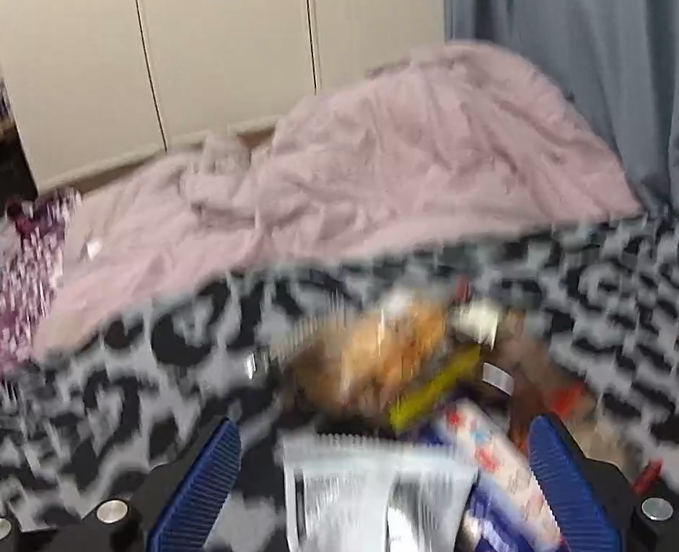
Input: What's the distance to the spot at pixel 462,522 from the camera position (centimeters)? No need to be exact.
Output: 16
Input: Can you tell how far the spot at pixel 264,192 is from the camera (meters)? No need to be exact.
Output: 0.76
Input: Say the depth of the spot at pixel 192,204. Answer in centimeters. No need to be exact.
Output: 79
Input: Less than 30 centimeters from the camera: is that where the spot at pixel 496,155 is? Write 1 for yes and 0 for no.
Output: 0
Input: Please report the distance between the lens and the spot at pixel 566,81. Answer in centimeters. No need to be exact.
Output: 88
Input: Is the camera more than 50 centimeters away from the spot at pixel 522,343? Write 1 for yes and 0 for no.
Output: 0
